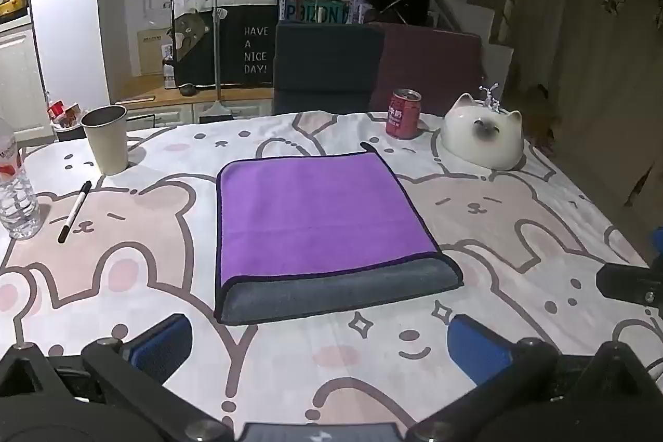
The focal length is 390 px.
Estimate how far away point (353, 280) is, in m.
0.445
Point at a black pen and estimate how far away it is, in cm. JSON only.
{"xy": [74, 210], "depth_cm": 51.2}
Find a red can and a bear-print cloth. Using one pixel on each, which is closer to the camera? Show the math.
Red can: pixel (403, 113), depth ≈ 72.4 cm
Bear-print cloth: pixel (112, 264), depth ≈ 44.8 cm
Compare the depths: 44.8 < 72.4
Closer: bear-print cloth
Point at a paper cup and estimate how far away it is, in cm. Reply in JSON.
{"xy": [106, 138], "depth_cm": 55.1}
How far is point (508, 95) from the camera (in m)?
2.663
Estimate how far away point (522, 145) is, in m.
0.684
